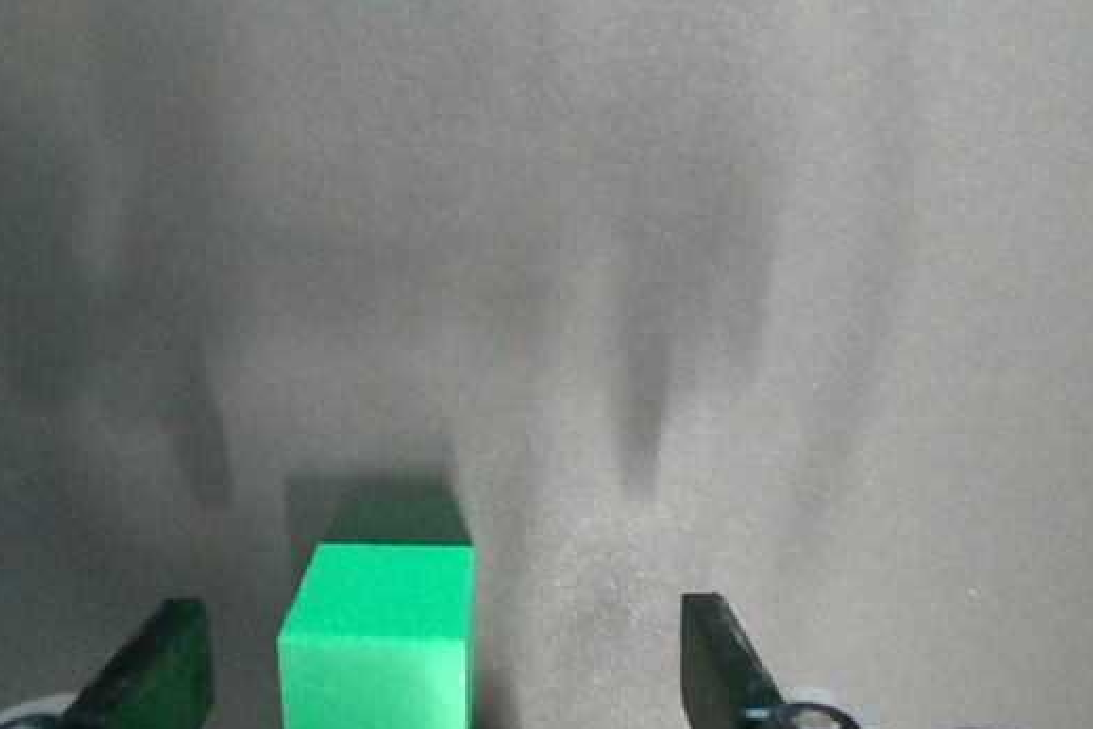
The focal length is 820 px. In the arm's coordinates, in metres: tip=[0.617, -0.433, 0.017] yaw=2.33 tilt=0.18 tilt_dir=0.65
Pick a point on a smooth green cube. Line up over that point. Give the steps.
Smooth green cube: pixel (375, 692)
Spot straight below the gripper: (448, 650)
Gap right in the image: about -0.011 m
Gap up in the image: about 0.003 m
Image right, in the arm's axes = (cos(yaw), sin(yaw)) = (cos(2.33), sin(2.33)) = (-0.688, 0.725)
Image up, in the arm's axes = (-sin(yaw), cos(yaw)) = (-0.725, -0.688)
Move = gap right * image right + gap up * image up = -0.011 * (-0.688, 0.725) + 0.003 * (-0.725, -0.688) = (0.005, -0.010) m
Goal = tip + move = (0.617, -0.433) + (0.005, -0.010) = (0.622, -0.443) m
Distance to move = sqrt(0.005^2 + (-0.010)^2) = 0.011 m
Lined up before the move (within 0.02 m)? 0.011 < 0.02, so yes
